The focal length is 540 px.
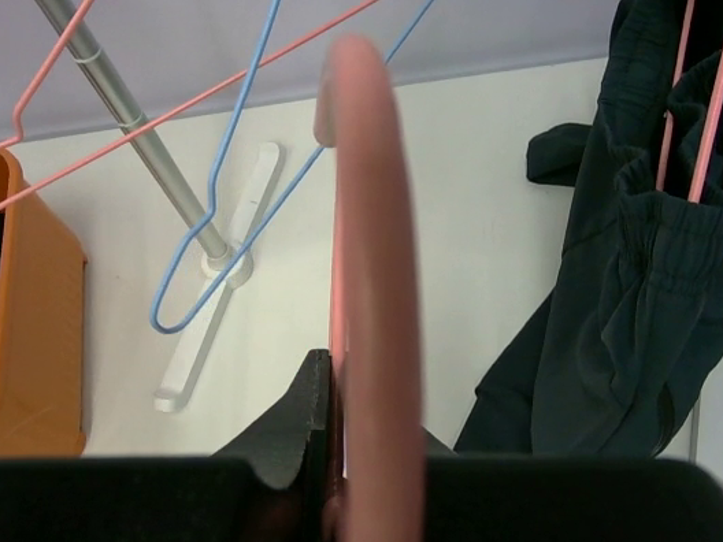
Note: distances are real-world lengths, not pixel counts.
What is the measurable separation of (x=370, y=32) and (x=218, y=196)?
29.6cm

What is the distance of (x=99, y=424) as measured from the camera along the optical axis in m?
0.572

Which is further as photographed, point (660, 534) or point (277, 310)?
point (277, 310)

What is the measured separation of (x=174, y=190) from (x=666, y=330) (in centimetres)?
42.8

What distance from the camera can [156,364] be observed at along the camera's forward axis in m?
0.599

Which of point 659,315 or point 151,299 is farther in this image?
point 151,299

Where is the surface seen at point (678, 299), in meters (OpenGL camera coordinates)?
(0.129, -0.012, -0.221)

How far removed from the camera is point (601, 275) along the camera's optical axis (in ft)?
1.539

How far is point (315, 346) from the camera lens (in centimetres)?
58.1

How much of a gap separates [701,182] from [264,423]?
216mm

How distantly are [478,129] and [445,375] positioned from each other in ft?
1.101

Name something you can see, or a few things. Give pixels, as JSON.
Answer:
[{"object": "bare pink hanger", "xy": [373, 236]}]

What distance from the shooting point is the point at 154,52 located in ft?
2.429

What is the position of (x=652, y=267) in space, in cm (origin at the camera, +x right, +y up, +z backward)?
(12.2, 0.1, -22.8)

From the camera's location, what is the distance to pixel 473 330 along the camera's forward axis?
56.3 centimetres

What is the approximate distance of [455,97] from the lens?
73.8 centimetres

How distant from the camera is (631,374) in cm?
22.8

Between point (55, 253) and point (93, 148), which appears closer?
point (55, 253)
